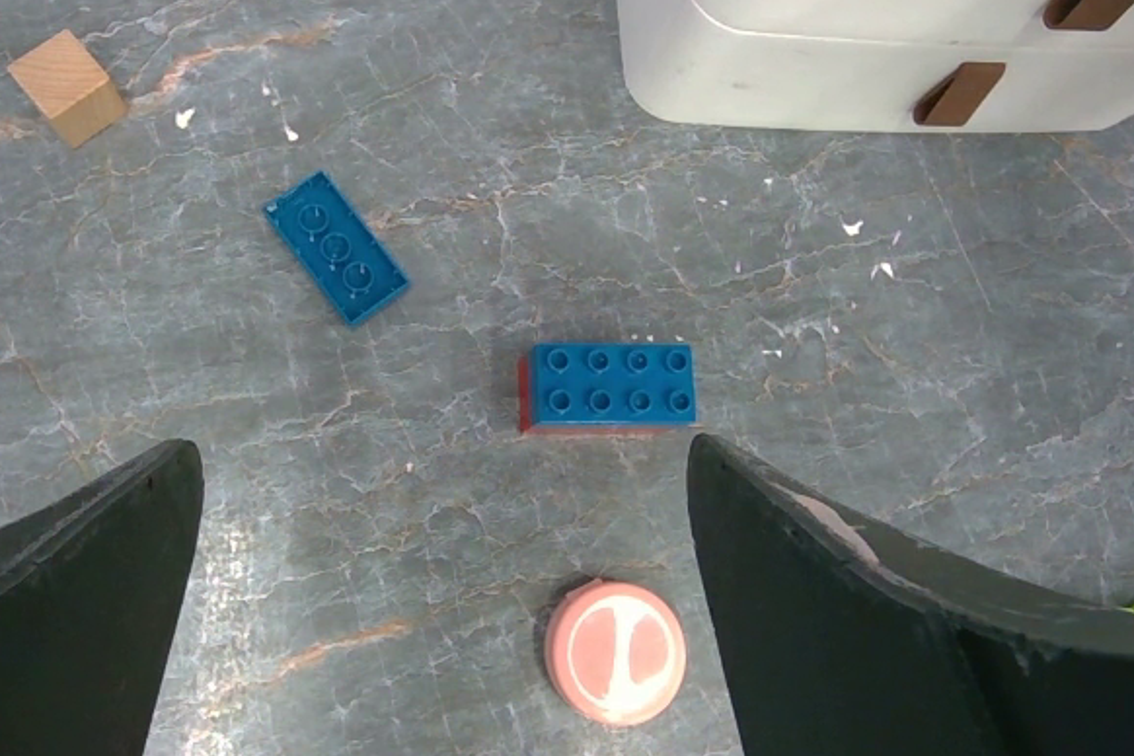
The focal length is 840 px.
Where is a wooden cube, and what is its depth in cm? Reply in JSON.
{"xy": [69, 84], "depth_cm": 34.1}
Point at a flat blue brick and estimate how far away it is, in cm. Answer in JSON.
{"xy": [334, 246], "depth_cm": 35.9}
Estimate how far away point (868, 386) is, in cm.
38.4
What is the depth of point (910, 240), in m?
0.403
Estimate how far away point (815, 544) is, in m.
0.097
